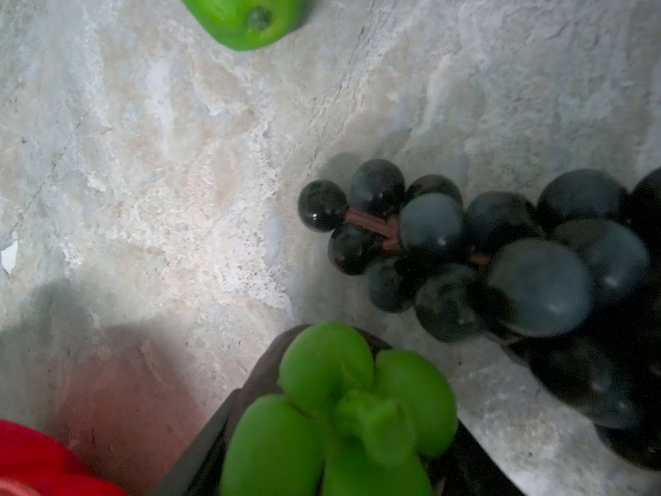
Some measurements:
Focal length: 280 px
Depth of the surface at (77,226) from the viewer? About 15.5 cm.
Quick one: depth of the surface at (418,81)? About 10.0 cm.
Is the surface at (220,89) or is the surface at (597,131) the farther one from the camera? The surface at (220,89).
